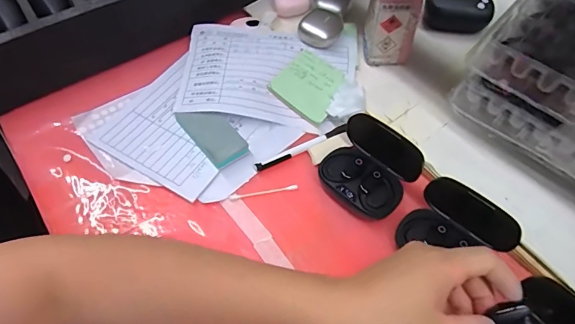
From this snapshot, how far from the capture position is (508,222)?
351 mm

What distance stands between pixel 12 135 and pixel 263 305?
355 millimetres

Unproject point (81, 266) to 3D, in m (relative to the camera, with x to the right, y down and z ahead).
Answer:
(-0.144, 0.073, 0.290)

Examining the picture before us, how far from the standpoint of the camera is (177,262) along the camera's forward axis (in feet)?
0.989

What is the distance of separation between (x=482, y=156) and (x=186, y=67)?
364 mm

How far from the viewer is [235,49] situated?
0.516m

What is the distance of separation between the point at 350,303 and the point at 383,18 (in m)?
0.319

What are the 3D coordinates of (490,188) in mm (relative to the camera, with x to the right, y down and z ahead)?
(213, 28, 431)

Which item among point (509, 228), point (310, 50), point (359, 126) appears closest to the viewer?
point (509, 228)

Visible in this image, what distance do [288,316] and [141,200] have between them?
21.1 centimetres

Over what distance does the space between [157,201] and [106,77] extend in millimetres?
203

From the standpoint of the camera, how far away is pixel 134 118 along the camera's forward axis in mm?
475

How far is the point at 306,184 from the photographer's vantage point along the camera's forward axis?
43.7 cm

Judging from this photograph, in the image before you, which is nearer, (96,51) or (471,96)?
(471,96)

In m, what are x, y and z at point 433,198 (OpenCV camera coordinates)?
(0.137, 0.034, 0.384)

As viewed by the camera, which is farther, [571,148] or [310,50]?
[310,50]

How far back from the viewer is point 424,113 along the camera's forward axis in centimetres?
48.1

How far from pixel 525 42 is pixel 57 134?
487mm

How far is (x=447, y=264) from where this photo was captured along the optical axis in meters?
0.285

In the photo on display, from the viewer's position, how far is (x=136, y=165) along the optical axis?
1.439ft

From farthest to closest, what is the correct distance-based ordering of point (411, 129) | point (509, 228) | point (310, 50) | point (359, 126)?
1. point (310, 50)
2. point (411, 129)
3. point (359, 126)
4. point (509, 228)

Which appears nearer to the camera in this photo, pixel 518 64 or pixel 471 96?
pixel 518 64

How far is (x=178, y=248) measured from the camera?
0.310 metres
